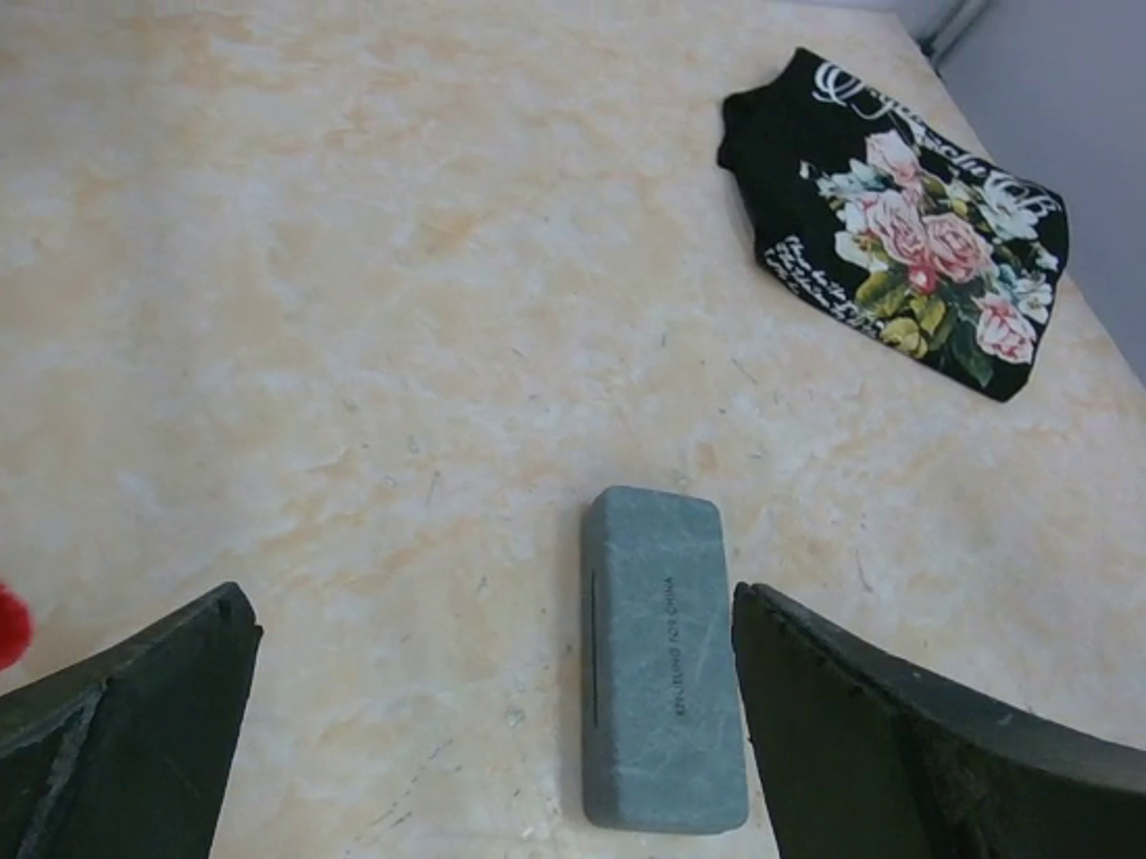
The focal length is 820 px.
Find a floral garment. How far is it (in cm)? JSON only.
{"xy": [888, 228], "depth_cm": 57.4}
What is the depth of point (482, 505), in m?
0.420
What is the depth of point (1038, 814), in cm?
6.5
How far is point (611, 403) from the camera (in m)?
0.473
